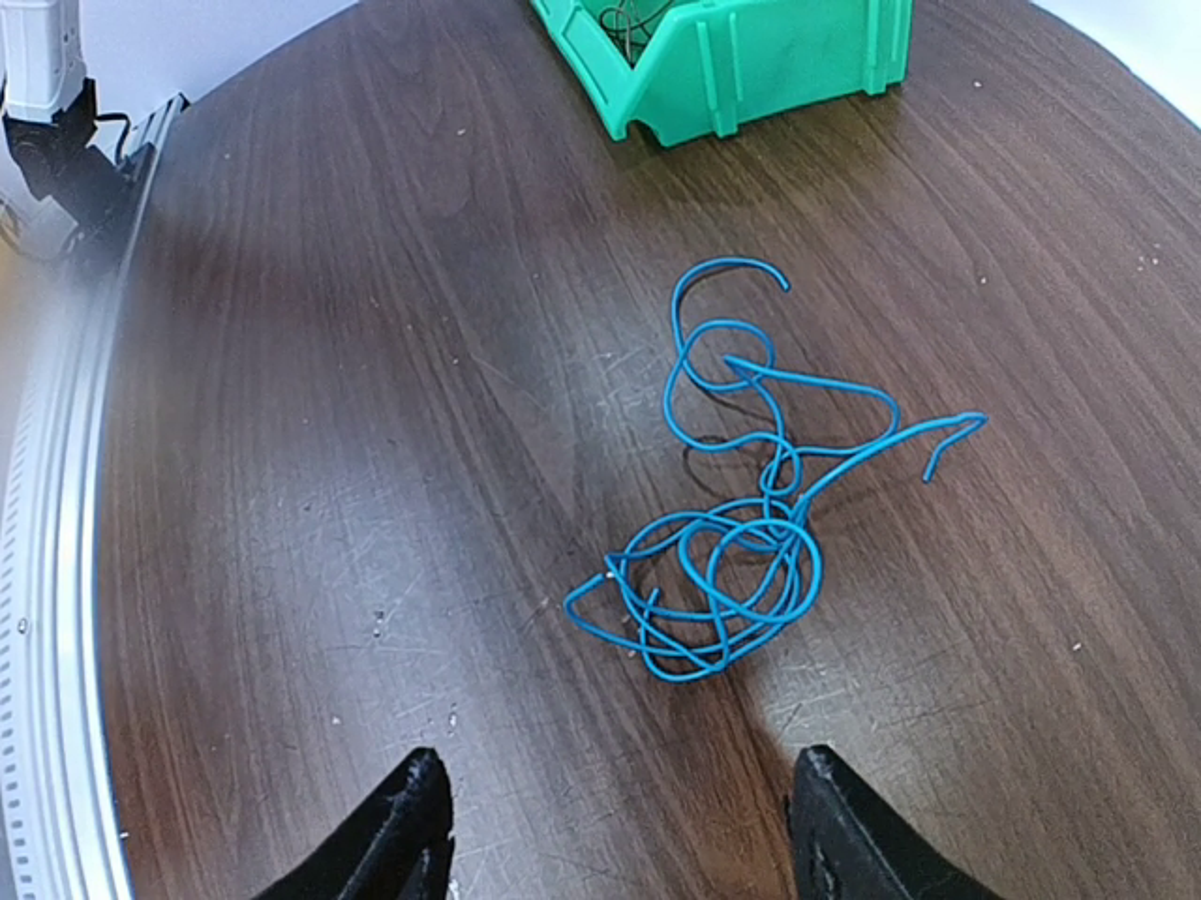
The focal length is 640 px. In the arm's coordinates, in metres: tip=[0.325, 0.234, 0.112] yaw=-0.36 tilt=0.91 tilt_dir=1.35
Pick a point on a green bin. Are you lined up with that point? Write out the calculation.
Green bin: at (706, 66)
Going straight down, the gripper lands at: (682, 770)
Offset right in the image ≈ 0.038 m
Offset up in the image ≈ 0.270 m
Image right, in the arm's axes = (cos(yaw), sin(yaw)) = (cos(-0.36), sin(-0.36)) = (0.936, -0.352)
Image up, in the arm's axes = (-sin(yaw), cos(yaw)) = (0.352, 0.936)
Move = offset right × image right + offset up × image up = 0.038 × (0.936, -0.352) + 0.270 × (0.352, 0.936) = (0.131, 0.239) m
Target = tip + move = (0.325, 0.234) + (0.131, 0.239) = (0.456, 0.473) m
Distance to move = √(0.131² + 0.239²) = 0.273 m
Lined up (within 0.02 m)? 0.273 ≥ 0.02, so no
